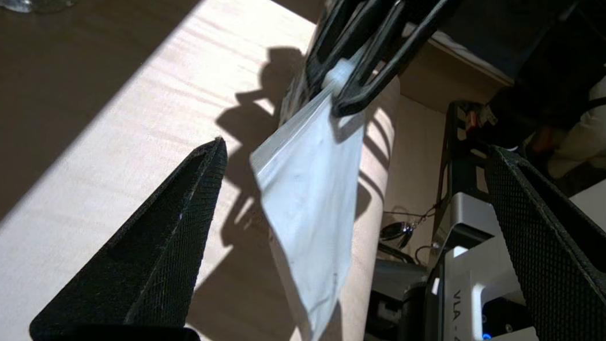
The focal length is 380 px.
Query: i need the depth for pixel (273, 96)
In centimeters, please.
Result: The camera is 29.9 cm from pixel (273, 96).
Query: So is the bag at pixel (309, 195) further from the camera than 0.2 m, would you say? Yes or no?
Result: no
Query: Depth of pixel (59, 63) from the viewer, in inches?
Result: It's 9.7 in away.
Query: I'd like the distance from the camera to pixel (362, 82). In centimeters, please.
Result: Roughly 12.6 cm from the viewpoint.
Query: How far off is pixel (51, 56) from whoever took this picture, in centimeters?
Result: The camera is 24.6 cm from pixel (51, 56).
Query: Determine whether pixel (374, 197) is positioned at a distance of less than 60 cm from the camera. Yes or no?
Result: yes
